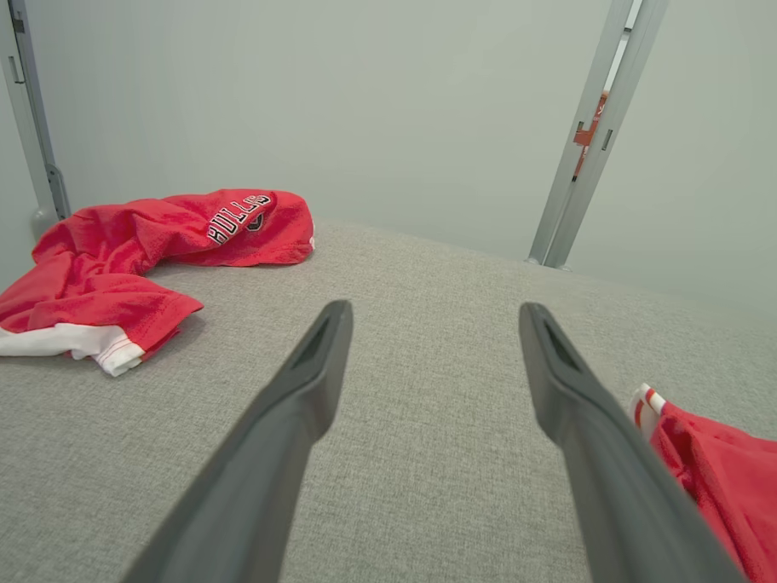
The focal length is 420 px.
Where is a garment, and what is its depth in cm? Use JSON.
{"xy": [83, 308], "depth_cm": 24.5}
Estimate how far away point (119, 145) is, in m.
0.80
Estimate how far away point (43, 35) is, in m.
0.71
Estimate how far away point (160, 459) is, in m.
0.21
